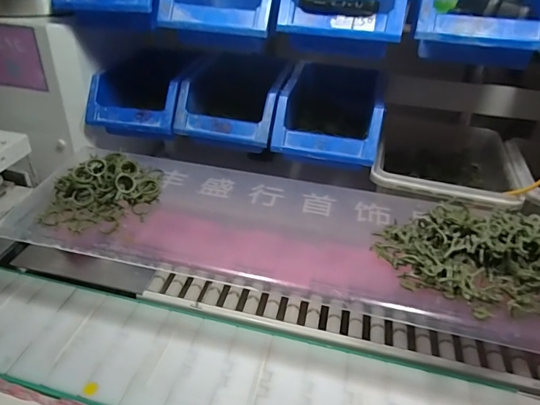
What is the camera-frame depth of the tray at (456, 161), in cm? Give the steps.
Edge pixels: (369, 173), (524, 197)
Physical span across the view ≈ 20.9 cm
Span in pixels = √((524 - 369)² + (197 - 173)²) = 157 px
Focal length ≈ 420 px
Depth = focal length × physical span / span in pixels = 420 × 20.9 / 157 = 55.9 cm
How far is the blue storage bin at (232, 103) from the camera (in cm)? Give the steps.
Edge pixels: (179, 90), (274, 108)
Physical span across the view ≈ 13.3 cm
Span in pixels = √((274 - 179)² + (108 - 90)²) = 97 px
Depth = focal length × physical span / span in pixels = 420 × 13.3 / 97 = 57.6 cm
